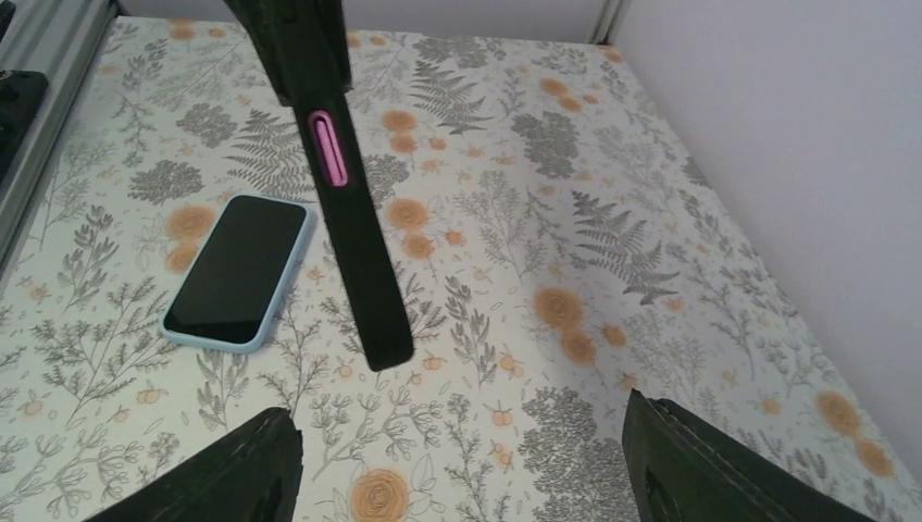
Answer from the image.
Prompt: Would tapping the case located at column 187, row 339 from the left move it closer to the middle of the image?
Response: yes

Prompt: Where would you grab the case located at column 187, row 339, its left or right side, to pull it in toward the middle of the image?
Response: right

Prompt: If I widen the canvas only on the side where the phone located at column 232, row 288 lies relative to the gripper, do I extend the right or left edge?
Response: left

